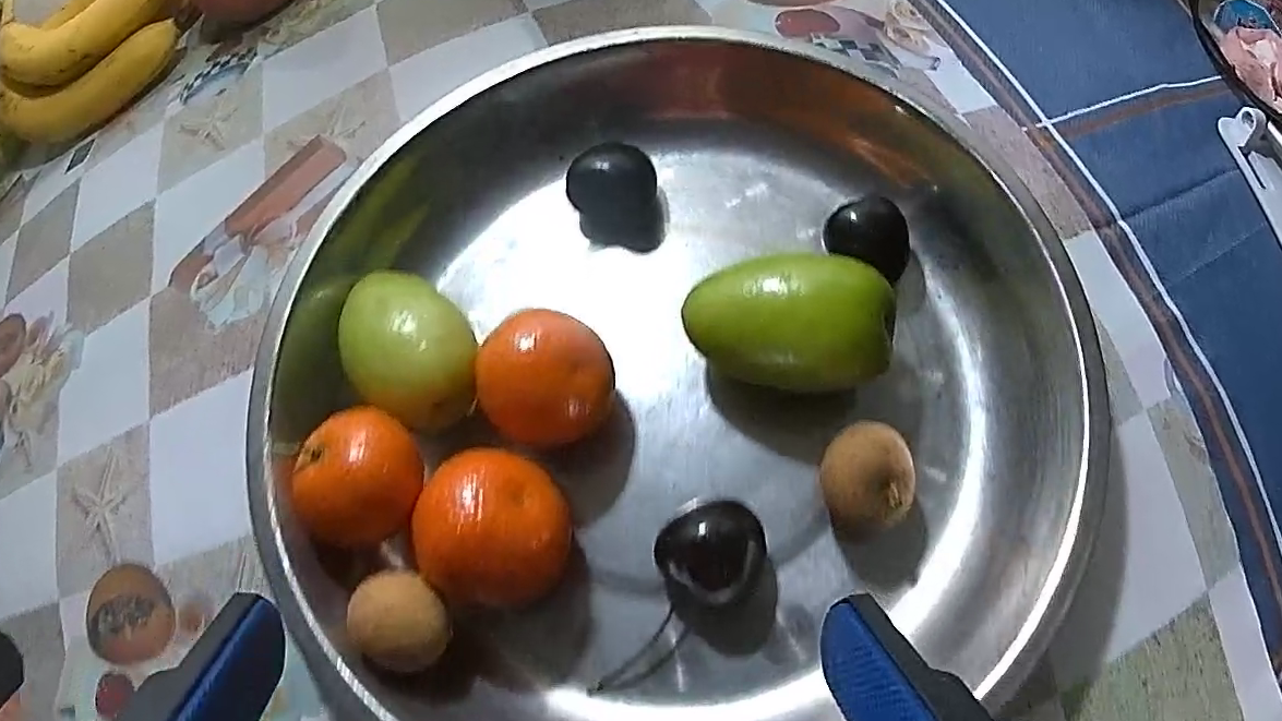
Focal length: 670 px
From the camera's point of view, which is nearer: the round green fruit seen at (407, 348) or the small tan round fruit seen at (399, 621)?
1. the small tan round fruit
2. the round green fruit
1. the small tan round fruit
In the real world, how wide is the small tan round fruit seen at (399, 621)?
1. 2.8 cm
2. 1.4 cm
1. 2.8 cm
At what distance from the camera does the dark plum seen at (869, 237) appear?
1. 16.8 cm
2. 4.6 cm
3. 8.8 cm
1. 16.8 cm
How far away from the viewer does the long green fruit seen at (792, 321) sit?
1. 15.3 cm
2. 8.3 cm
1. 15.3 cm
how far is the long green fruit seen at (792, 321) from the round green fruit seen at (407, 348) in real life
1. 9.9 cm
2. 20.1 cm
1. 9.9 cm
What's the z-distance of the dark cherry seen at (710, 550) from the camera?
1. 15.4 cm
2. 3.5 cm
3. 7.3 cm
1. 15.4 cm
